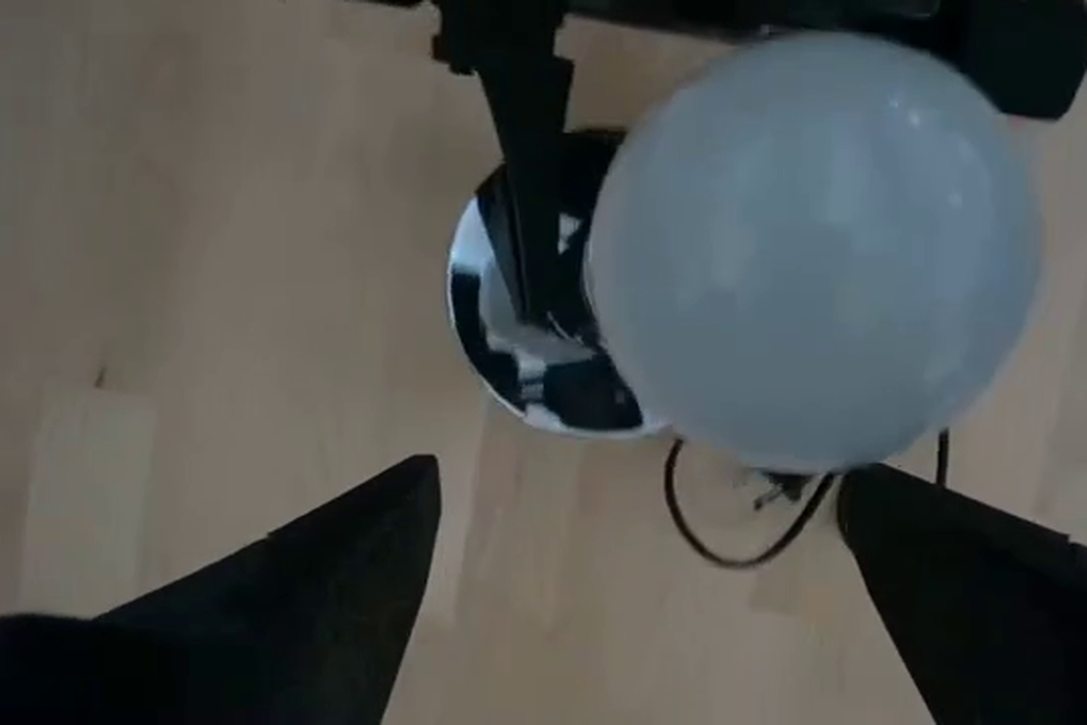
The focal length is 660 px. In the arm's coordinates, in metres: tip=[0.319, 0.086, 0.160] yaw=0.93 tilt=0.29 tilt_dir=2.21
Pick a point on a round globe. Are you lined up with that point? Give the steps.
Round globe: at (814, 238)
Spot straight below the gripper: (573, 378)
Gap right in the picture: about 0.013 m
Gap up in the picture: about 0.036 m
Picture right, in the arm's axes = (cos(yaw), sin(yaw)) = (cos(0.93), sin(0.93)) = (0.598, 0.802)
Picture up, in the arm's axes = (-sin(yaw), cos(yaw)) = (-0.802, 0.598)
Move = gap right * picture right + gap up * picture up = 0.013 * (0.598, 0.802) + 0.036 * (-0.802, 0.598) = (-0.021, 0.032) m
Target = tip + move = (0.319, 0.086) + (-0.021, 0.032) = (0.298, 0.118) m
Distance to move = sqrt((-0.021)^2 + 0.032^2) = 0.038 m
Lined up (within 0.02 m)? 0.038 >= 0.02, so no
